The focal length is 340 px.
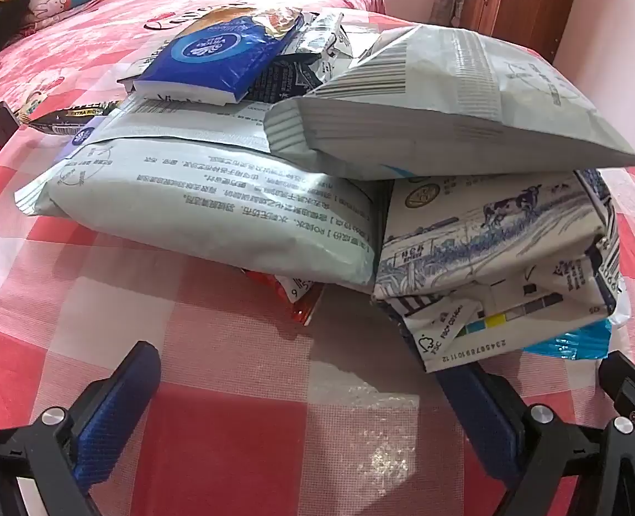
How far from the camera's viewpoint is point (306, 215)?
9.0cm

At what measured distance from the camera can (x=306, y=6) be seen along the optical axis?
0.677 metres

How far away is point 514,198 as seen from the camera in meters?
0.065

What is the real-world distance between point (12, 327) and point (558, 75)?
229 mm

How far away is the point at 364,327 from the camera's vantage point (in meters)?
0.122

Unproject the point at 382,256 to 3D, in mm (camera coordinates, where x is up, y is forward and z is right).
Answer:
(0, 84, 16)

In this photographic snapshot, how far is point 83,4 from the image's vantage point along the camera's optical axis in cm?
112.0

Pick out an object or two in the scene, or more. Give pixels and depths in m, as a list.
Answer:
- red-and-white checked table (220,440): 0.096 m
- flattened milk carton (496,263): 0.063 m
- blue tissue pack (209,59): 0.113 m
- large grey pouch (215,214): 0.090 m
- bed (54,70): 0.544 m

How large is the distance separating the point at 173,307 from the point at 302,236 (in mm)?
68

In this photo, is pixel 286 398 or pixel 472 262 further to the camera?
pixel 286 398

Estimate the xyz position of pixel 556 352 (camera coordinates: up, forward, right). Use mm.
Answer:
(-30, 85, 76)

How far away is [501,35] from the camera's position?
100.6 centimetres

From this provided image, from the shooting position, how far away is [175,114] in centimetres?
11.4

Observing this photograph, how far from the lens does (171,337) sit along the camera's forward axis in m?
0.116

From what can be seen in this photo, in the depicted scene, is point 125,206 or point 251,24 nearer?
point 125,206

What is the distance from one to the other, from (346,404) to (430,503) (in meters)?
0.047

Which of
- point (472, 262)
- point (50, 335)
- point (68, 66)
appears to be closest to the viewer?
point (472, 262)

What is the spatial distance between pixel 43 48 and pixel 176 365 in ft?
4.228
